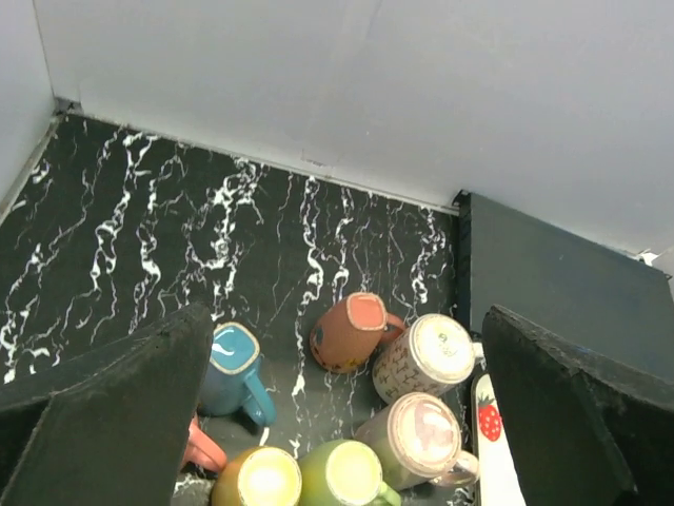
Operator: How far am I from the brown mug seen at x=356, y=326, measured at the fingertips? (Unit: mm) No need to be exact. Leave out the unit.
Robot: 373
Operator: Sideways move to line up with the green mug seen at x=340, y=468, please. (Unit: mm) No need to be exact. Leave out the unit. Use signs: + is right.
Robot: -9
Operator: Please report the left/right offset of the dark blue mug seen at x=232, y=390 from the gripper. (Unit: mm) No need to be exact. Leave out the unit. Positive means right.
Robot: -120
Operator: How distant is the pink mug seen at x=204, y=452 from the gripper fingertips? (Unit: mm) No need to be exact. Leave out the unit.
Robot: 355
Operator: How far should I advance the hand so its fingertips are level with the yellow mug seen at x=260, y=479? (Unit: mm) No need to be exact. Leave out the unit.
Robot: 23
Operator: Forward gap along the gripper's axis between gripper tips and the dark blue mug seen at x=232, y=390? (Unit: mm) No need to be exact. Leave out the unit.
Robot: 109
